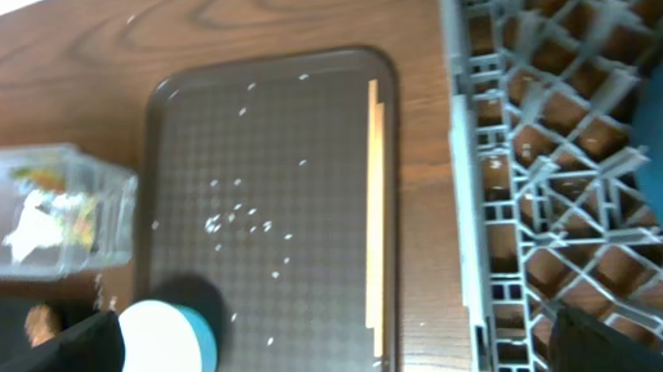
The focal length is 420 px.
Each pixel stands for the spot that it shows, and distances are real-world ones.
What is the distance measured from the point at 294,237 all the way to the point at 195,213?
0.12m

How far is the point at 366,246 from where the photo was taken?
0.40 meters

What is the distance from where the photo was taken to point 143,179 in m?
0.50

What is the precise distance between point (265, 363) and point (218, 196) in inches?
7.22

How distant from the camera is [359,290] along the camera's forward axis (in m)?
0.40

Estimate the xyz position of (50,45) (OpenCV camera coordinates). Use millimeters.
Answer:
(-397, -199, 598)

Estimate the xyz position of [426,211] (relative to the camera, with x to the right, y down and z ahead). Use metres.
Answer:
(0.089, 0.024, 0.390)

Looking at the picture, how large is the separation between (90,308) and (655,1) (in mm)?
656

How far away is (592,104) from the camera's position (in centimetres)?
32.7

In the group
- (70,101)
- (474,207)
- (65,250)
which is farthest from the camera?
(70,101)

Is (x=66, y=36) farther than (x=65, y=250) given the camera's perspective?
Yes

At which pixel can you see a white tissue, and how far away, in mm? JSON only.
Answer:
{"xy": [35, 227], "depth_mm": 527}

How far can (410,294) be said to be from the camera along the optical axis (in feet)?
1.26

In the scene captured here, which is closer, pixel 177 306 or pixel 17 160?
pixel 177 306

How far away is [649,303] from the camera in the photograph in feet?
1.03

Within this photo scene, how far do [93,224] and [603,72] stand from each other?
507 mm

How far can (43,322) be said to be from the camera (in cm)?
49.5

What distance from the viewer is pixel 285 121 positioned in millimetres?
450
